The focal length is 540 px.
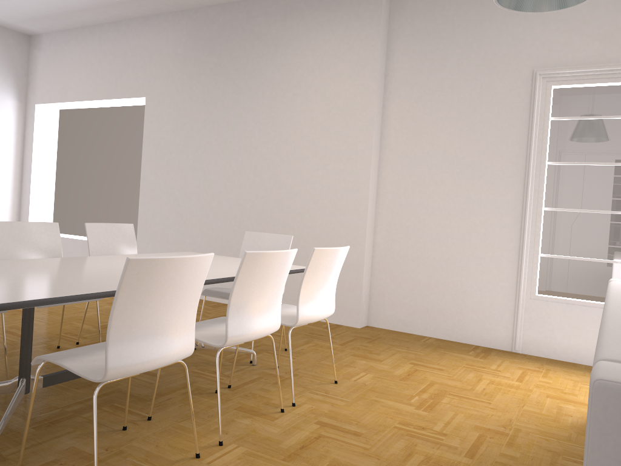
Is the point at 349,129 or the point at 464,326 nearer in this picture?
the point at 464,326

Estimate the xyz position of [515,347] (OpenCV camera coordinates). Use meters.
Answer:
(1.83, 1.12, 4.80)

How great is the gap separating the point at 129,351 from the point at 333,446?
116 centimetres

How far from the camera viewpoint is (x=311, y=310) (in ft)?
10.7

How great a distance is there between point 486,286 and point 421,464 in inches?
108

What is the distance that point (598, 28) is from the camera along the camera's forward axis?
4.53m

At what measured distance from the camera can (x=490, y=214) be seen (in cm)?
494

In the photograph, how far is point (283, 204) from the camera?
230 inches

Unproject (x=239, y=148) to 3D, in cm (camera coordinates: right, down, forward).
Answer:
(-81, -83, 616)

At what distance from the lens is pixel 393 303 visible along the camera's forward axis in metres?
5.40

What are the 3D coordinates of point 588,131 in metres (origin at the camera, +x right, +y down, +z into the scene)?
(2.38, -0.77, 4.60)

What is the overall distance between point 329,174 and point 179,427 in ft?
11.0

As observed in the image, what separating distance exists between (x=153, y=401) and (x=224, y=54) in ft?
14.9

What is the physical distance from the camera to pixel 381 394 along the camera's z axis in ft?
11.3

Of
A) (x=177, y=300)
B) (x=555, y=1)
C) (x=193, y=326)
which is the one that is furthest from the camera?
(x=555, y=1)

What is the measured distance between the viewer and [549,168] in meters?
4.75

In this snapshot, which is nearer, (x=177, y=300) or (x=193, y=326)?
(x=177, y=300)

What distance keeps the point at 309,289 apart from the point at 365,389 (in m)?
0.83

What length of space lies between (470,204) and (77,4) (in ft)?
17.5

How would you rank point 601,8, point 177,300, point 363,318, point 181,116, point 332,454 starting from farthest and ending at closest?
point 181,116 → point 363,318 → point 601,8 → point 332,454 → point 177,300

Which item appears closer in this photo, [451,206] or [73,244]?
[451,206]

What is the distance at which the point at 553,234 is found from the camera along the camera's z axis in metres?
4.72

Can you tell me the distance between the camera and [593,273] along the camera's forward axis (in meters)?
4.56
